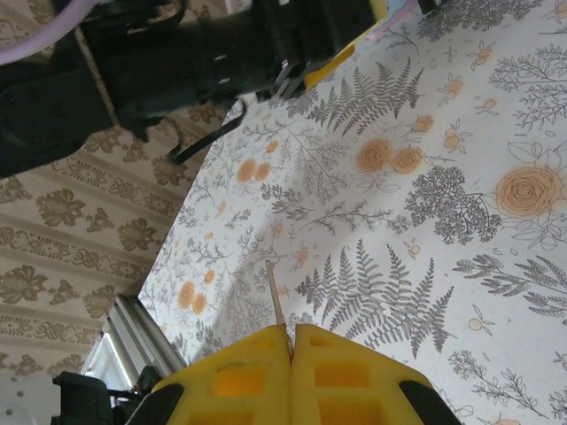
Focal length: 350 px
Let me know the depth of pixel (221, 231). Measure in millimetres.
502 mm

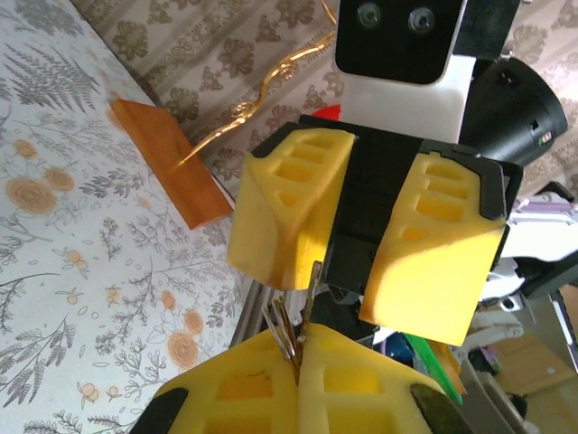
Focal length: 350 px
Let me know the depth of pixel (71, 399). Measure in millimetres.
248 mm

